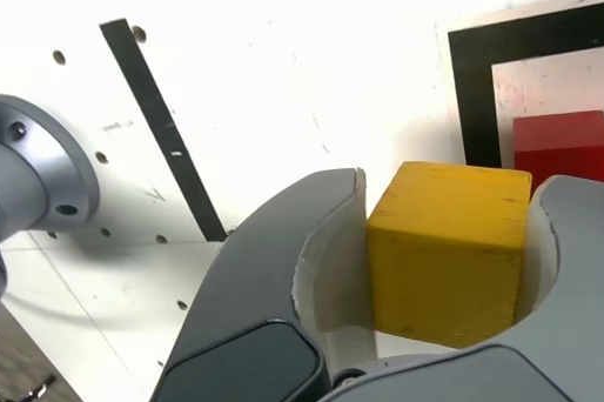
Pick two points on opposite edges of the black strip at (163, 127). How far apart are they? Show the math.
Real size ≈ 14.8 cm
Edge pixels: (111, 21), (218, 240)
Apparent size = √((218 - 111)² + (240 - 21)²) = 244 px
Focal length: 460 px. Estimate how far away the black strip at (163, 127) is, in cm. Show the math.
Depth = focal length · real size / apparent size = 460 · 14.8 / 244 = 27.9 cm
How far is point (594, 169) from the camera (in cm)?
18.8
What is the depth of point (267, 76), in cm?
24.8
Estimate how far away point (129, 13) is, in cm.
24.8
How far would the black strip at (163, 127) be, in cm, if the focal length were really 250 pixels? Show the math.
Depth = focal length · real size / apparent size = 250 · 14.8 / 244 = 15.2 cm
